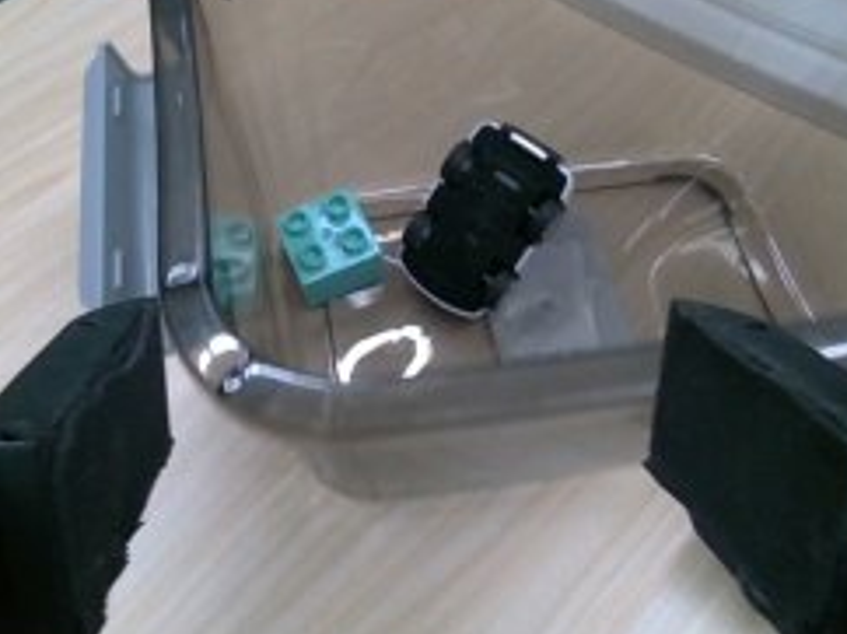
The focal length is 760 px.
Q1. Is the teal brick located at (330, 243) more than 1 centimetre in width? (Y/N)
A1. Y.

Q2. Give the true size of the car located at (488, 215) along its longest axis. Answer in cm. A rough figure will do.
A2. Around 7 centimetres.

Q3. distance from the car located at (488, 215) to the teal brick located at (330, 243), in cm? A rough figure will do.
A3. Around 6 centimetres.

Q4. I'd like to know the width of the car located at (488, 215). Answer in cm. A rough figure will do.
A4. Around 4 centimetres.

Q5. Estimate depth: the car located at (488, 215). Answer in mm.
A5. Around 265 millimetres.

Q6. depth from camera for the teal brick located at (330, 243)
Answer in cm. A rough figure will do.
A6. Around 28 centimetres.

